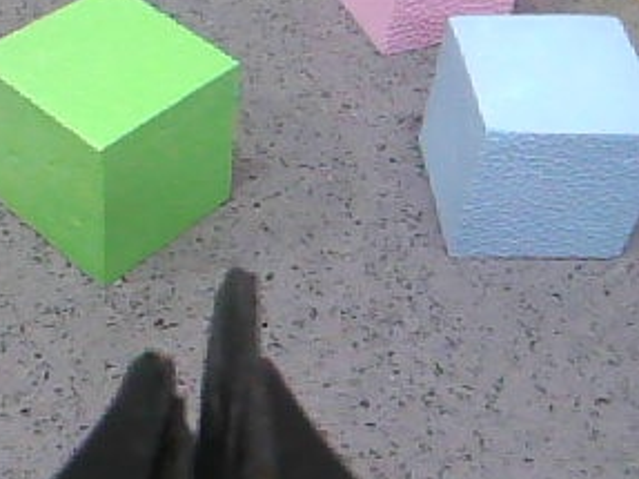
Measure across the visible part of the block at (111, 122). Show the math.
Physical span ≈ 8.3 cm
Edge pixels: (40, 19), (184, 228)
Span in pixels = sqrt((184 - 40)^2 + (228 - 19)^2) = 254 px
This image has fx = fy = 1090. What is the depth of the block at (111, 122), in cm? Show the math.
Distance from the camera = focal length * physical span / span in pixels = 1090 * 8.3 / 254 = 35.6 cm
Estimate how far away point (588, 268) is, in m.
0.37
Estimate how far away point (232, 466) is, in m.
0.10
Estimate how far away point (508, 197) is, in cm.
35.1
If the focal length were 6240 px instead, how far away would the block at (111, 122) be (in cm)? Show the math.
Distance from the camera = focal length * physical span / span in pixels = 6240 * 8.3 / 254 = 203.9 cm
